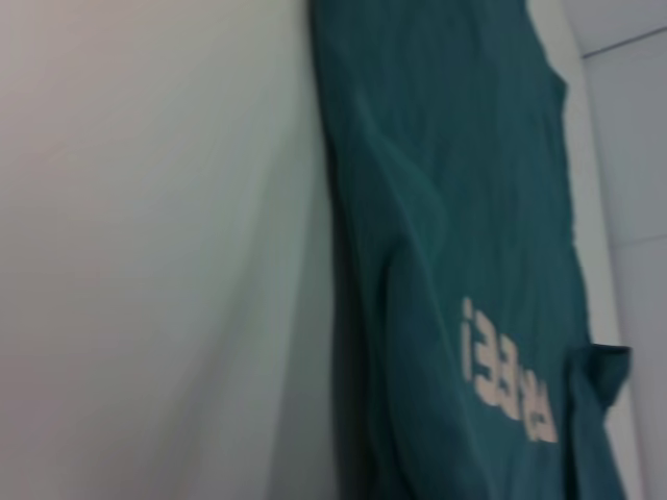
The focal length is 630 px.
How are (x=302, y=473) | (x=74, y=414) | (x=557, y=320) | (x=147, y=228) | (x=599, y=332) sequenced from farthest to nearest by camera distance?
1. (x=599, y=332)
2. (x=557, y=320)
3. (x=302, y=473)
4. (x=147, y=228)
5. (x=74, y=414)

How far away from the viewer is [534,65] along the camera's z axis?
27.04 inches

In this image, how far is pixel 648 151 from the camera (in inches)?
39.08

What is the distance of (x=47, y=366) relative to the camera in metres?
0.136

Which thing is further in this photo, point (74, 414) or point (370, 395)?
point (370, 395)

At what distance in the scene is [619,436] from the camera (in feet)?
2.370

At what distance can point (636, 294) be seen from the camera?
3.017 ft

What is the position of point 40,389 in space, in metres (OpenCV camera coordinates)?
(-0.060, 0.028, 0.134)

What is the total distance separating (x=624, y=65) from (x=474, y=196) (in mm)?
811

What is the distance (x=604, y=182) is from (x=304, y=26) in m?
0.870

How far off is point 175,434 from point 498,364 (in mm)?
271

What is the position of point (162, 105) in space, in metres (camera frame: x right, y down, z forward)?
(-0.047, -0.043, 0.183)

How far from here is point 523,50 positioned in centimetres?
65.9

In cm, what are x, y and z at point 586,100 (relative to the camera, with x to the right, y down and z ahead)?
(42.7, -25.4, 105.8)

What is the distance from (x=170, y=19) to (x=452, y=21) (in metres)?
0.312

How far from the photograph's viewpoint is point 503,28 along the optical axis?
0.595 meters

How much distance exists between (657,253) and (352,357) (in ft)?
2.704

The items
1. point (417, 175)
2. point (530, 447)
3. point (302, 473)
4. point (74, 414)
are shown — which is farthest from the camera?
point (530, 447)

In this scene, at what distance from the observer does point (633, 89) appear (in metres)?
1.046

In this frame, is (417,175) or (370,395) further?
(417,175)

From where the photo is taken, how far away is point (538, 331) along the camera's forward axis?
488 mm

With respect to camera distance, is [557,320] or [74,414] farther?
[557,320]

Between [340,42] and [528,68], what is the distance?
442mm
